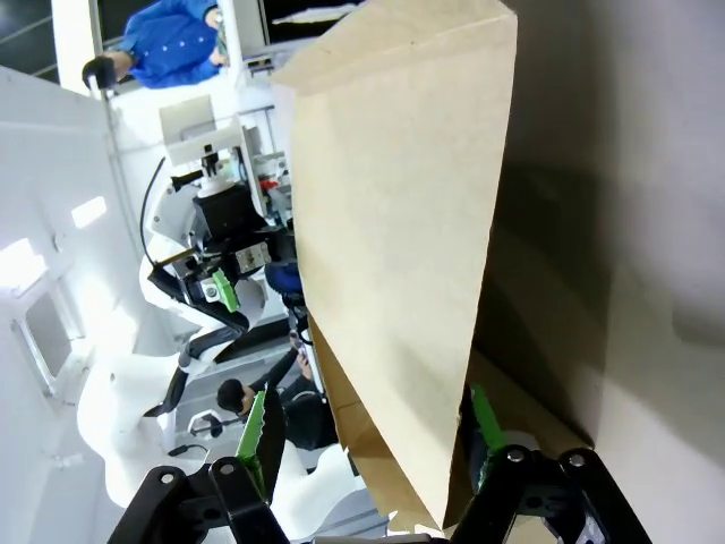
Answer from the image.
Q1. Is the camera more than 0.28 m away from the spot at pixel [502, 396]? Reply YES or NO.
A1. NO

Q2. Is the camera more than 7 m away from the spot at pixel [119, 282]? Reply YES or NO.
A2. NO

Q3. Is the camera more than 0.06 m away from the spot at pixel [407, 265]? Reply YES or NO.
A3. YES

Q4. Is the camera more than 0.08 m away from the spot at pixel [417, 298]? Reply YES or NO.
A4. YES

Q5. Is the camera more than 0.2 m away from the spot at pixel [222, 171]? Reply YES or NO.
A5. YES

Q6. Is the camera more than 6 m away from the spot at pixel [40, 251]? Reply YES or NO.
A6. NO

